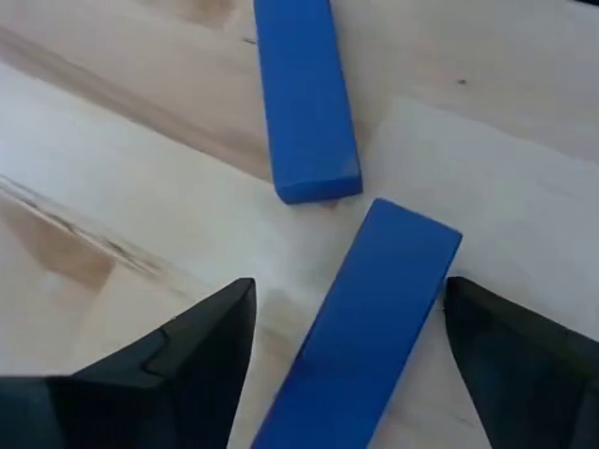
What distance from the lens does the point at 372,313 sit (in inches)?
3.49

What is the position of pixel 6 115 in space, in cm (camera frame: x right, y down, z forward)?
(-10.3, -3.8, 14.6)

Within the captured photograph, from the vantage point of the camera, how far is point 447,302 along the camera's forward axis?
102 mm

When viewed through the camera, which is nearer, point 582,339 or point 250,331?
point 582,339

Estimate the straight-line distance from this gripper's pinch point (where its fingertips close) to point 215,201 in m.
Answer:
0.050

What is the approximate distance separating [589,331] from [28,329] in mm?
153

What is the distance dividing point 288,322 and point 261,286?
0.041 ft

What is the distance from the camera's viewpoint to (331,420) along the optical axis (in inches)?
3.34

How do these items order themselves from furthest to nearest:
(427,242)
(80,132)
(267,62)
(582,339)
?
(80,132) → (267,62) → (427,242) → (582,339)

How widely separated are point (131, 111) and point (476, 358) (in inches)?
4.93

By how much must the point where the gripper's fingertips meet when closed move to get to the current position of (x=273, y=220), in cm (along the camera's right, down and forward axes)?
(-2.2, -2.1, 0.7)

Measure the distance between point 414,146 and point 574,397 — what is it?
7.2 centimetres

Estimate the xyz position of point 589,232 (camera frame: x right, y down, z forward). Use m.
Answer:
(0.073, 0.002, 0.097)

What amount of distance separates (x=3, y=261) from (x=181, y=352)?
0.326 ft

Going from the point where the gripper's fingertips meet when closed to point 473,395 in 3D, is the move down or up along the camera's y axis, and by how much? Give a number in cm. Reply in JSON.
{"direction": "down", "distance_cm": 1.9}

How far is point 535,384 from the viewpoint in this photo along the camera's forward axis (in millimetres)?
68

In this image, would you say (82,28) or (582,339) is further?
(82,28)

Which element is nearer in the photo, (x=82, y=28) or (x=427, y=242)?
(x=427, y=242)

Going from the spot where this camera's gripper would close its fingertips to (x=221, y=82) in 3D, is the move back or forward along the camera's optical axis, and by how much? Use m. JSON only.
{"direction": "forward", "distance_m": 0.022}

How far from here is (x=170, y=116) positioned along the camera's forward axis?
5.19 inches

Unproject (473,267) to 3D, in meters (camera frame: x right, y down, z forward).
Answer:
(0.045, 0.011, 0.101)

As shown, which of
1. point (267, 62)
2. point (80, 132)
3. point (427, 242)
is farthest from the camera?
point (80, 132)

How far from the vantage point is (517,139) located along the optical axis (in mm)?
107

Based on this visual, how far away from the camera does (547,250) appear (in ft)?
0.323

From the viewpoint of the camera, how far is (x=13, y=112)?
0.146 m

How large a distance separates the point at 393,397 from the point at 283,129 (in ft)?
0.239

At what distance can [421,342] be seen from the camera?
0.099m
